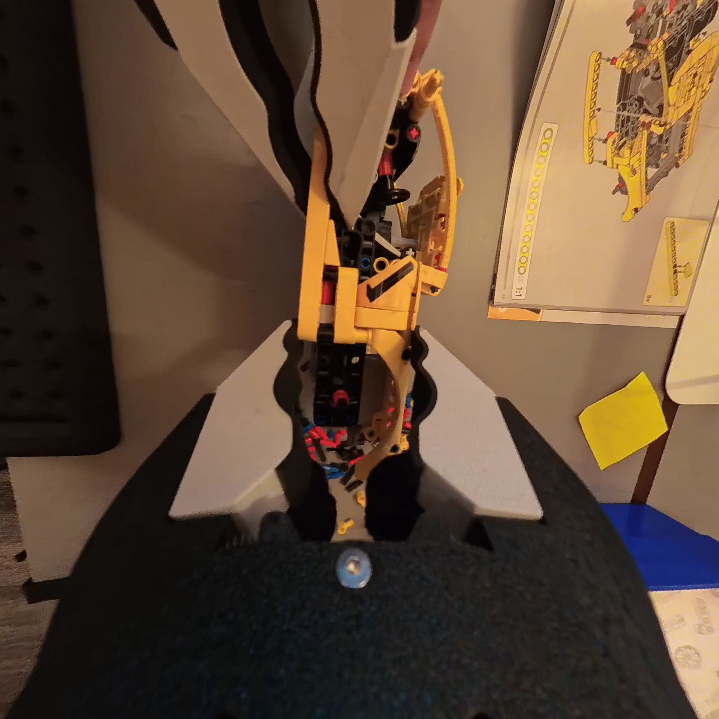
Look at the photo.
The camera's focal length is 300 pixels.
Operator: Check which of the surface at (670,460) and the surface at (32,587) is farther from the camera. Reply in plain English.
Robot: Of the surface at (670,460) and the surface at (32,587), the camera is farther from the surface at (670,460).
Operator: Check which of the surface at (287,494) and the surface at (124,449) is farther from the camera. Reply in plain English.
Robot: Of the surface at (287,494) and the surface at (124,449), the camera is farther from the surface at (124,449).
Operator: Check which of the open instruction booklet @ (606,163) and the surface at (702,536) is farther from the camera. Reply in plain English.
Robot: Of the open instruction booklet @ (606,163) and the surface at (702,536), the camera is farther from the surface at (702,536).
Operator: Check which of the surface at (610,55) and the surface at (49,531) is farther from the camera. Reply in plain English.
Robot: Of the surface at (610,55) and the surface at (49,531), the camera is farther from the surface at (49,531).
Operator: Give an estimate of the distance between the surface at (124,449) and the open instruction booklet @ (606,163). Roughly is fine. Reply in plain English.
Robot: A string stretched from the surface at (124,449) to the open instruction booklet @ (606,163) would measure 45 cm.
